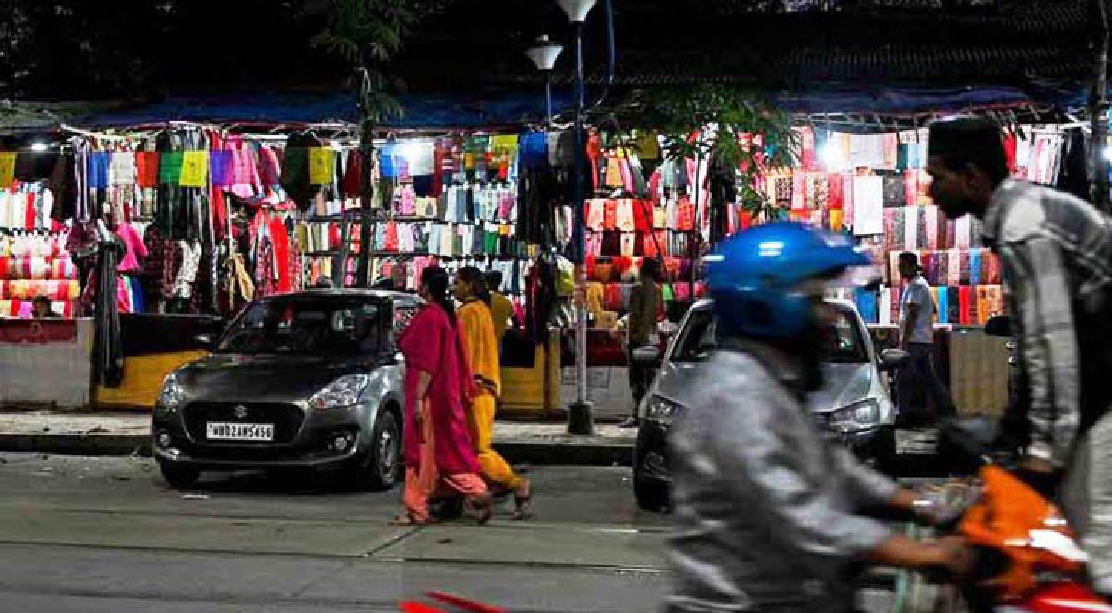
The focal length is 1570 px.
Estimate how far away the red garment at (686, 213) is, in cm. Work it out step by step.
Endpoints: (685, 196), (684, 231)
True size ≈ 39.6 cm
Apparent size = sqrt((685 - 684)^2 + (231 - 196)^2) = 35 px
Distance = focal length * true size / apparent size = 1570 * 39.6 / 35 = 1776.3 cm
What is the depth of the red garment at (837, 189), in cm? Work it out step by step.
Endpoints: (836, 173), (836, 209)
True size ≈ 39.6 cm
Apparent size = 209 - 173 = 36 px
Distance = focal length * true size / apparent size = 1570 * 39.6 / 36 = 1727.0 cm
